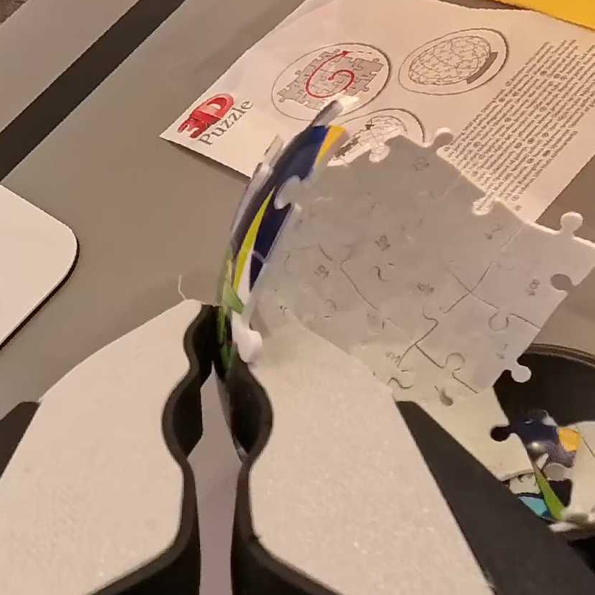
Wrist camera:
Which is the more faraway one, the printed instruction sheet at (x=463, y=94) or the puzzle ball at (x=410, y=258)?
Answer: the printed instruction sheet
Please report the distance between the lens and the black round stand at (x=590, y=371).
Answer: about 20.2cm
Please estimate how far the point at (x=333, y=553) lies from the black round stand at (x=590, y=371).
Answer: about 16.0cm
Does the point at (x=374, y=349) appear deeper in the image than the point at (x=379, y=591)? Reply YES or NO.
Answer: YES
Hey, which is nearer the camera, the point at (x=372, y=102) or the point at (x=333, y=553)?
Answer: the point at (x=333, y=553)
